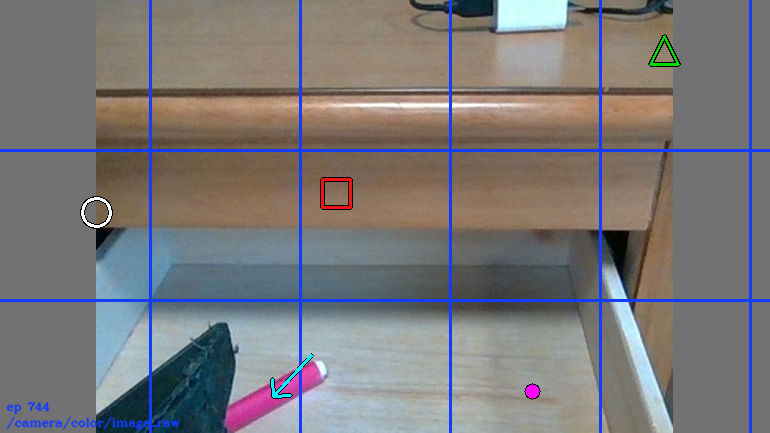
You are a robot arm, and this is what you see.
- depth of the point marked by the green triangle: 36.0 centimetres.
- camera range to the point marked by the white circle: 39.0 centimetres.
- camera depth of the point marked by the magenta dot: 40.2 centimetres.
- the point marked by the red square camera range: 36.3 centimetres.
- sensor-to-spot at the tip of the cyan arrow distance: 41.0 centimetres.
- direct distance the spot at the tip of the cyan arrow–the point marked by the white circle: 15.8 centimetres.
